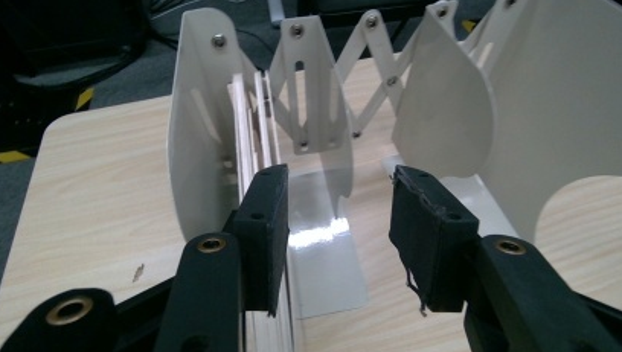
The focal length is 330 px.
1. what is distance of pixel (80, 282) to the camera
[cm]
27.3 centimetres.
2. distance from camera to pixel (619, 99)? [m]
Pixel (619, 99) sits about 0.186 metres away.
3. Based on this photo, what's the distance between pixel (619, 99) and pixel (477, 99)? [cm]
8.0 centimetres
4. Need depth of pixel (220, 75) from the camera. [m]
0.224 metres.
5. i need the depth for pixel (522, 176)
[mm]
267 millimetres or so.
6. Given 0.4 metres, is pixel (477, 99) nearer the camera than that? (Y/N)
Y.
